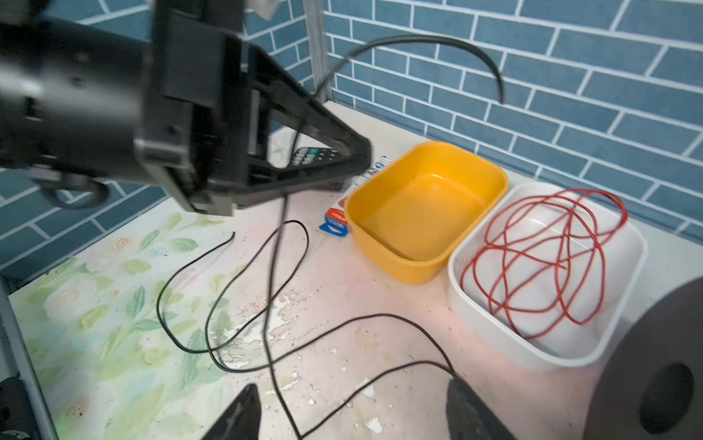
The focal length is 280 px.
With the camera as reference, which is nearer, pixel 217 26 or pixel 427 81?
pixel 217 26

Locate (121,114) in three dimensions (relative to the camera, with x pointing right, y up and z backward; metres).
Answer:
(-0.083, 0.035, -0.104)

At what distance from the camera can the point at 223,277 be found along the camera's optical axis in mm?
422

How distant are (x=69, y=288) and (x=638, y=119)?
871 mm

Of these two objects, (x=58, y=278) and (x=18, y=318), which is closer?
(x=18, y=318)

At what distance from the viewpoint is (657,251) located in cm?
41.8

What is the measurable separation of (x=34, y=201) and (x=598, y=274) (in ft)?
2.699

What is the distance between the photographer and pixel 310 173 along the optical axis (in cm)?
14.7

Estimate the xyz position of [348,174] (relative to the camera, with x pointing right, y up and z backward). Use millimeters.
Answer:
(-1, 23, -161)

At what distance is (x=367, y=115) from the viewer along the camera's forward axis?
2.532 ft

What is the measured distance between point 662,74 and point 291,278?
1.844ft

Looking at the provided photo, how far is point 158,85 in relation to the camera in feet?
0.303

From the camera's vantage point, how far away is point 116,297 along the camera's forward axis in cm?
40.8

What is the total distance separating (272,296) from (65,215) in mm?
399

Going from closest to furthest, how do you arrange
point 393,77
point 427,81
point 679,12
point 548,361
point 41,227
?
point 548,361, point 679,12, point 41,227, point 427,81, point 393,77

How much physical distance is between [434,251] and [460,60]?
1.153ft

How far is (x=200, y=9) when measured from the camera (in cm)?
9.8

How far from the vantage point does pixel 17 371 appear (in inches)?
13.57

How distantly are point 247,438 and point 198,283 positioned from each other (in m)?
0.392

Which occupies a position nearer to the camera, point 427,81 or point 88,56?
point 88,56

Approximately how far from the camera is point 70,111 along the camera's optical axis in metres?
0.100

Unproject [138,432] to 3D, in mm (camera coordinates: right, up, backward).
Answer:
(-229, -214, -297)

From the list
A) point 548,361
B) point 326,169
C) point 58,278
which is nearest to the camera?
point 326,169
